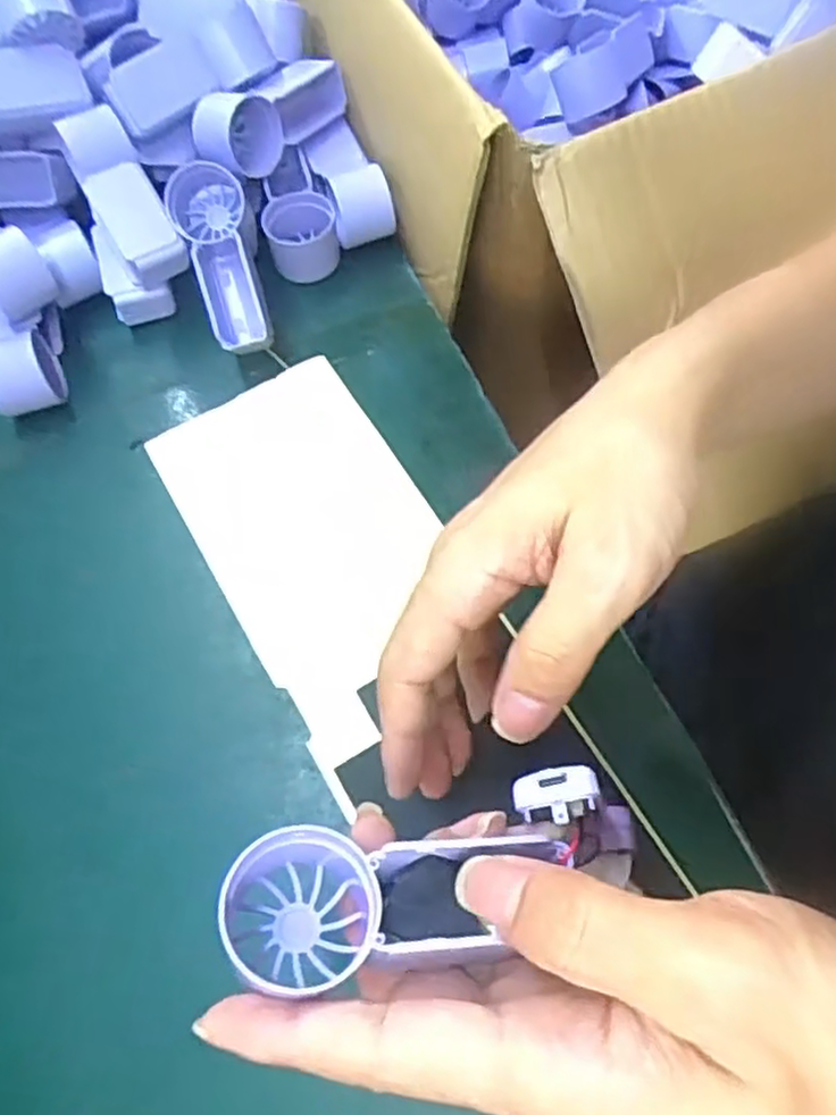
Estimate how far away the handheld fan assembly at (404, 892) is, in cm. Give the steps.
Endpoints: (220, 932), (635, 840)
Physical size ~ 11.5 cm
Size in pixels = sqrt((635 - 220)**2 + (932 - 840)**2) = 425 px
Focal length ~ 810 px
Distance = focal length * physical size / size in pixels = 810 * 11.5 / 425 = 21.9 cm
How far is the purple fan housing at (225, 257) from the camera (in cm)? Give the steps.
Endpoints: (191, 163), (263, 351)
Physical size ~ 10.6 cm
Size in pixels = sqrt((263 - 191)**2 + (351 - 163)**2) = 201 px
Distance = focal length * physical size / size in pixels = 810 * 10.6 / 201 = 42.7 cm
